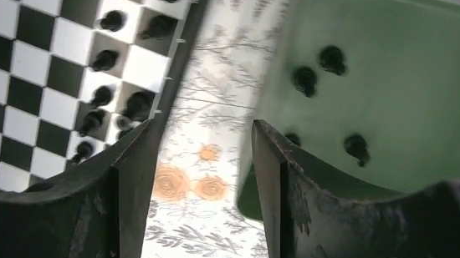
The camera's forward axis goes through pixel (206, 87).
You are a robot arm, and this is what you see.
- Work out the vector from the gripper's fingertips to the black chessman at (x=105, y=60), giving x, y, z in centimetres along the camera axes x right, y down, z forward.
= -7.7, -4.0, 10.6
